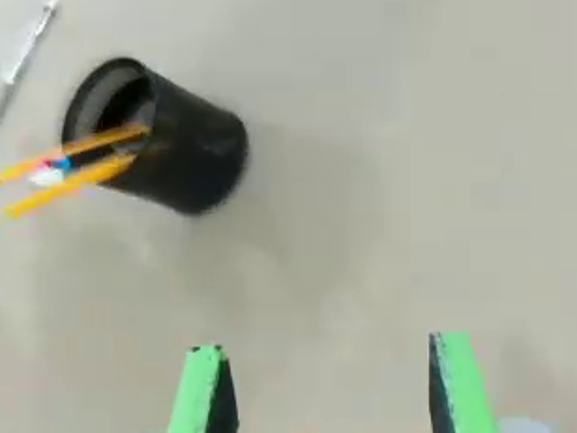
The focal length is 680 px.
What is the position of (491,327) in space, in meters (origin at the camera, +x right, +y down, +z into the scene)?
(0.110, 0.060, 0.354)

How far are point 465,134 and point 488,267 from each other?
0.261 feet

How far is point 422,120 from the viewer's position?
1.312ft

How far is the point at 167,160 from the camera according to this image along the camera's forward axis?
40.3cm

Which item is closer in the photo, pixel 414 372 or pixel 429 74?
pixel 414 372

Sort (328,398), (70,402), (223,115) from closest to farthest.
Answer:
(328,398), (223,115), (70,402)

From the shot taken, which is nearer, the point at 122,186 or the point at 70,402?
the point at 122,186

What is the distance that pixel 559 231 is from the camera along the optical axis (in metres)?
0.346

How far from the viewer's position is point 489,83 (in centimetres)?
38.3

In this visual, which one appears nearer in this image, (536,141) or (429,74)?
(536,141)

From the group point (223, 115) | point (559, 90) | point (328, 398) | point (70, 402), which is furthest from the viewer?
point (70, 402)

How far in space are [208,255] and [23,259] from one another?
20.2 cm

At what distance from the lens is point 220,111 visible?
1.476 ft

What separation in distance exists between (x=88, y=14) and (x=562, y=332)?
0.480 m

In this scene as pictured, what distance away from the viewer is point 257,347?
42.4 centimetres

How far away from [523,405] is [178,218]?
0.872 feet

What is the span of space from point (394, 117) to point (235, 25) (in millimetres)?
156

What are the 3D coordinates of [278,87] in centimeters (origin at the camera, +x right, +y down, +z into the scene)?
(-0.7, -8.8, 45.9)

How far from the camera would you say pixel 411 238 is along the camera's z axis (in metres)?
0.388

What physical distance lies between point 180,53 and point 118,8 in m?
0.101

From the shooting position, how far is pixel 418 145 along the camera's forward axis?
0.398m

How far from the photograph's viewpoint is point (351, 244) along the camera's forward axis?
0.406 meters

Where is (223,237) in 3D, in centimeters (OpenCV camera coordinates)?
(-4.3, 1.4, 45.5)
